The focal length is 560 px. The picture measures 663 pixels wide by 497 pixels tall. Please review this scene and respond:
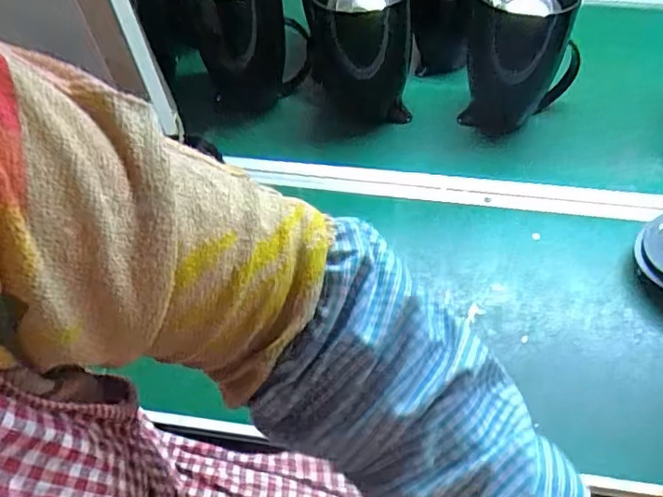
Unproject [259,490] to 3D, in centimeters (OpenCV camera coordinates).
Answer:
(-5.3, 18.4, 42.4)

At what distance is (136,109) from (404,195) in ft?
1.692

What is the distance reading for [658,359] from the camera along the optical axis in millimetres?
545

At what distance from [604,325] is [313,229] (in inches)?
16.55

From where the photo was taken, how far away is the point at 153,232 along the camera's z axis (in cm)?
22.7

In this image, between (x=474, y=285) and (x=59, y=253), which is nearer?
(x=59, y=253)

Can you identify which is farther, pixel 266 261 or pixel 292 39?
pixel 292 39

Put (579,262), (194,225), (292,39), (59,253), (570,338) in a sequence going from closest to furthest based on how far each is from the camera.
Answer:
(59,253), (194,225), (570,338), (579,262), (292,39)

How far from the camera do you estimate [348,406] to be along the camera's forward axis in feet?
0.921

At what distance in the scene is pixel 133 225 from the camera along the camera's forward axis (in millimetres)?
223

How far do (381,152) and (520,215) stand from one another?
10.67 inches

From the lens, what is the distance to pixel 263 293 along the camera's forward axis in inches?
10.37

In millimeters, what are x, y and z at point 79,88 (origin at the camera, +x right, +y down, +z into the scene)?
(-101, -64, 237)

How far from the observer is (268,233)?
27.1cm

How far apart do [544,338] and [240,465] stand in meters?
0.332

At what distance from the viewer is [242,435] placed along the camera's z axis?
536 millimetres

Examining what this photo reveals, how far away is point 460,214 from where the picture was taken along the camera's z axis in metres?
0.695

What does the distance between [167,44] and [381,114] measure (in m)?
0.342

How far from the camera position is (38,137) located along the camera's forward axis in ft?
0.663

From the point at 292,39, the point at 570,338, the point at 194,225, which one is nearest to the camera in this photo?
the point at 194,225

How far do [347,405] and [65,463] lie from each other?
125 mm

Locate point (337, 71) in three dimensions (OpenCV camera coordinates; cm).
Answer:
(1.1, -26.2, 83.6)

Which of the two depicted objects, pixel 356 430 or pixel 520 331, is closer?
pixel 356 430
